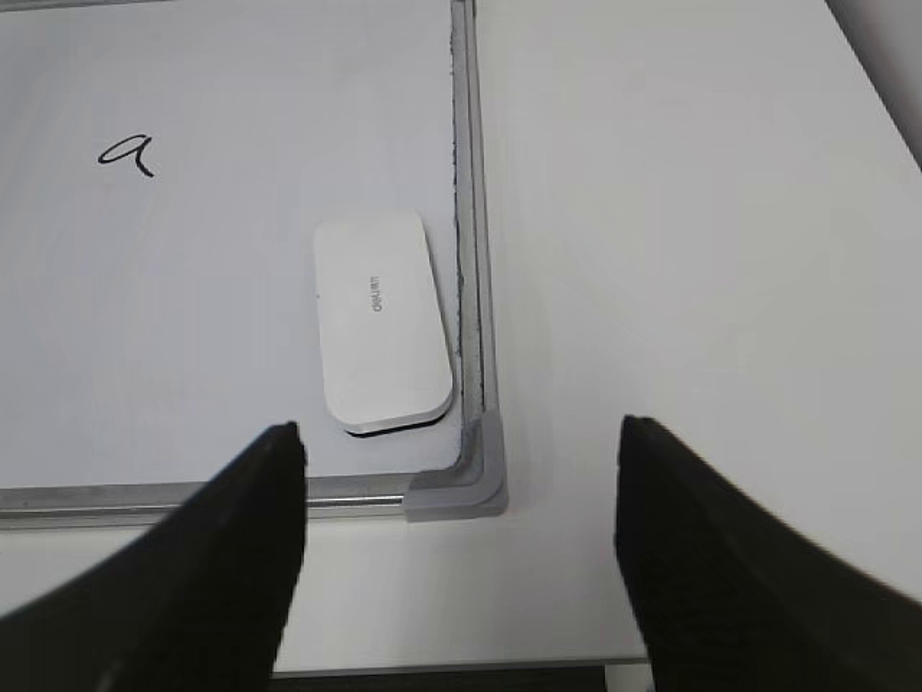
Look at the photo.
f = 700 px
[request] what's the real distance the bench seen at <692, 216> to the eraser seen at <382, 319>
Use cm. A rough figure will do.
[reply] about 19 centimeters
[request] Not the length, the width: how wide is the eraser seen at <382, 319>? Use cm. A rough figure will do.
[reply] about 6 centimeters
[request] Along the viewing direction, how far away is the eraser seen at <382, 319>? Use cm. A rough figure will do.
[reply] about 37 centimeters
